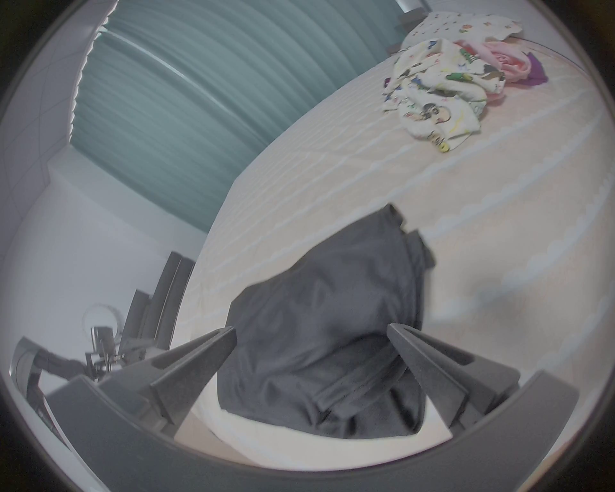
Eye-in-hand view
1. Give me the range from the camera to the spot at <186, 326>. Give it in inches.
18.5 in
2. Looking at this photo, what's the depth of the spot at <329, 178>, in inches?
12.3 in
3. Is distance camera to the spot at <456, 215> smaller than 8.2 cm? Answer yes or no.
no
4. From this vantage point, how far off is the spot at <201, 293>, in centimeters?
50.5 cm
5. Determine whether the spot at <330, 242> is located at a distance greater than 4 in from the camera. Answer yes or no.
yes
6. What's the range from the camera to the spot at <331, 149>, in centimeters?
37.3 cm
